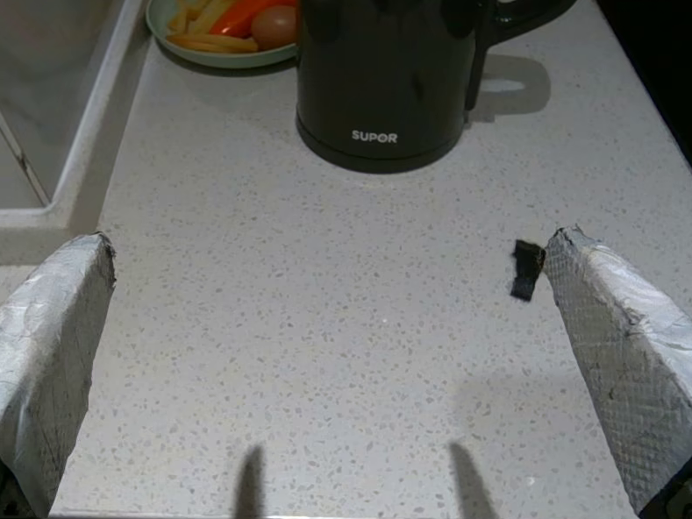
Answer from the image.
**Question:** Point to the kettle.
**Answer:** 383,60

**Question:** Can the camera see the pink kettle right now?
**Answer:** No.

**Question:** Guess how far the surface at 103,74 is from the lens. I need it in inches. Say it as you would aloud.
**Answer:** Nineteen inches.

